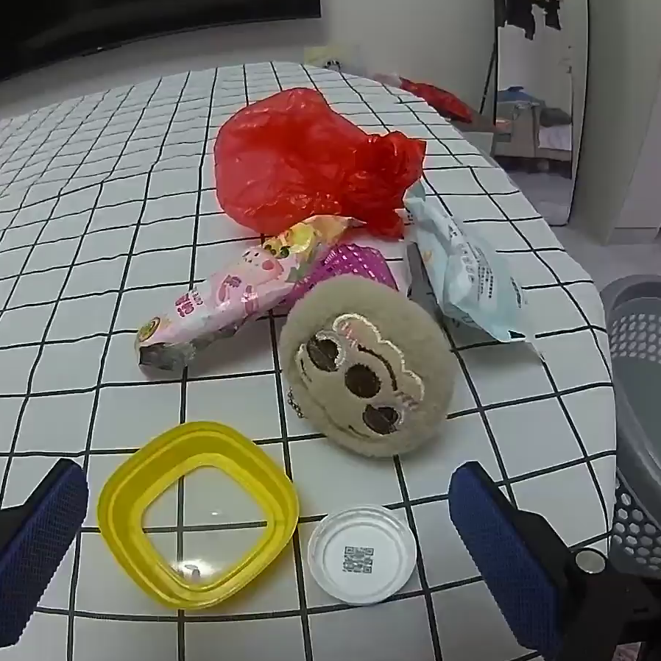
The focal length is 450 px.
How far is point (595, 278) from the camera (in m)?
1.291
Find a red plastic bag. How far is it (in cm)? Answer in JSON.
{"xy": [291, 162], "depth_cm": 26.6}
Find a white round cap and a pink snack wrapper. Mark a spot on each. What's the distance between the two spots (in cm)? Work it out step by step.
White round cap: at (361, 550), depth: about 15.8 cm
Pink snack wrapper: at (270, 268), depth: about 21.3 cm
Offset in the image plane: about 12.0 cm
Depth offset = 21.3 - 15.8 = 5.5 cm
Distance = sqrt(offset in the image plane^2 + depth offset^2) = sqrt(12.0^2 + 5.5^2) = 13.2 cm
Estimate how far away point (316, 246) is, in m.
0.208
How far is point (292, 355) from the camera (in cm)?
17.6
